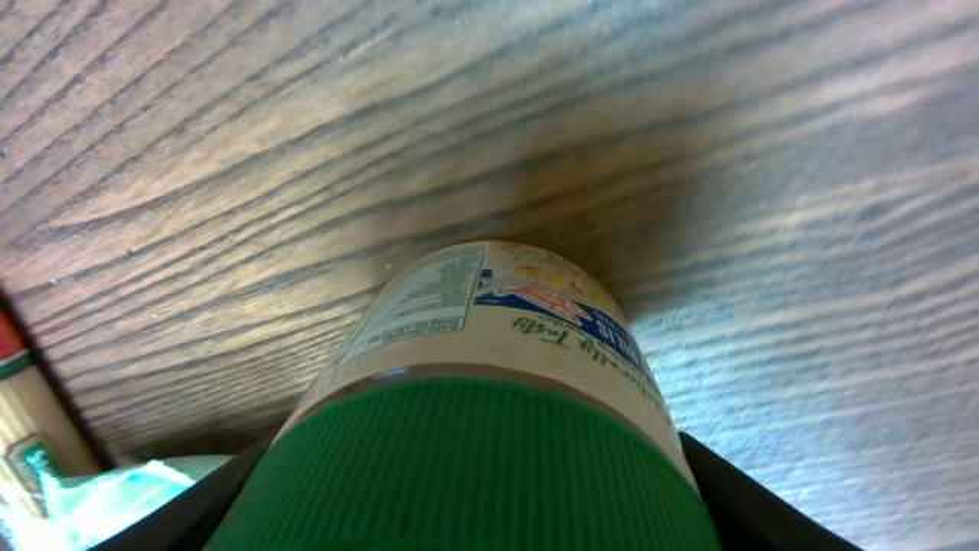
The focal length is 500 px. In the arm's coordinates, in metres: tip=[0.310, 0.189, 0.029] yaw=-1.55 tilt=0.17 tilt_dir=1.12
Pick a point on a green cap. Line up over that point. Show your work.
Green cap: pixel (436, 464)
Spot straight below the gripper: (507, 357)
Error right in the picture ≈ 0.001 m
Error up in the picture ≈ 0.028 m (measured parallel to the ground, though from here the point appears below the landing spot)
Picture right, in the arm's axes = (cos(yaw), sin(yaw)) = (cos(-1.55), sin(-1.55)) = (0.021, -1.000)
Picture up, in the arm's axes = (-sin(yaw), cos(yaw)) = (1.000, 0.021)
Move = error right × picture right + error up × picture up = 0.001 × (0.021, -1.000) + 0.028 × (1.000, 0.021) = (0.028, 0.000) m
New position = tip + move = (0.310, 0.189) + (0.028, 0.000) = (0.338, 0.189) m
Distance to move = √(0.028² + 0.000²) = 0.028 m
Lined up to begin with (within 0.02 m)? 0.028 ≥ 0.02, so no
